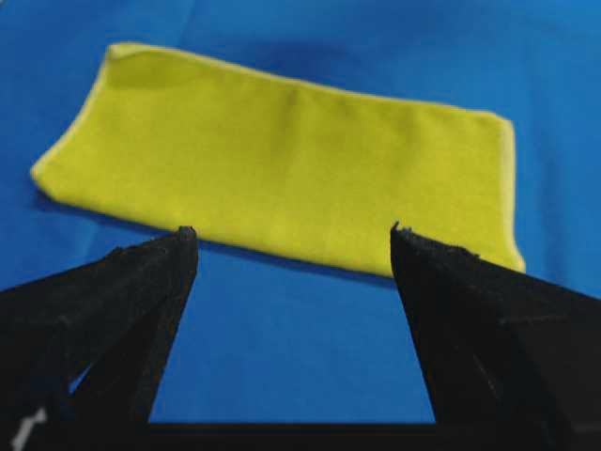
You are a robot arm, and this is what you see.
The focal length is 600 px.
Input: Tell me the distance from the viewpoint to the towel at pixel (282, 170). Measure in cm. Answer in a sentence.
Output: The picture puts the towel at pixel (282, 170) at a depth of 36.6 cm.
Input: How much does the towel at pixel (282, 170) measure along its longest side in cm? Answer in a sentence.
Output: At its longest, the towel at pixel (282, 170) measures roughly 28.1 cm.
